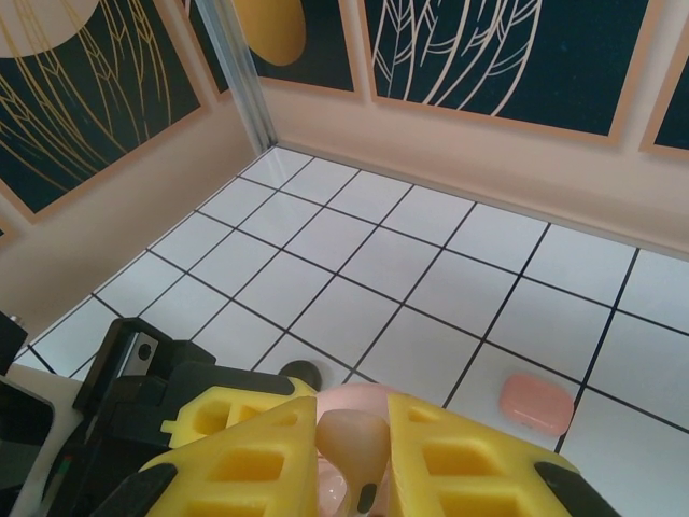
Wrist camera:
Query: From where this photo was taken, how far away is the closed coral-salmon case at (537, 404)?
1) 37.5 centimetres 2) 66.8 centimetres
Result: 1) 37.5 centimetres
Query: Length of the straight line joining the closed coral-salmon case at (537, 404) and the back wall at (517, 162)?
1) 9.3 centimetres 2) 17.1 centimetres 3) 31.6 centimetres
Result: 3) 31.6 centimetres
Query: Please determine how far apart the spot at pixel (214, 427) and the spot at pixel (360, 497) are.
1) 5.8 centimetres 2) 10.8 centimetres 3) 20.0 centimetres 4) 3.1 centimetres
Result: 1) 5.8 centimetres
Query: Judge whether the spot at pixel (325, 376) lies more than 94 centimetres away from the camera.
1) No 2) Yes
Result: 1) No
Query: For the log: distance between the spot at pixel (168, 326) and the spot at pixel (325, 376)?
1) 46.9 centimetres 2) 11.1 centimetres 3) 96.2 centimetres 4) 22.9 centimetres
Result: 4) 22.9 centimetres
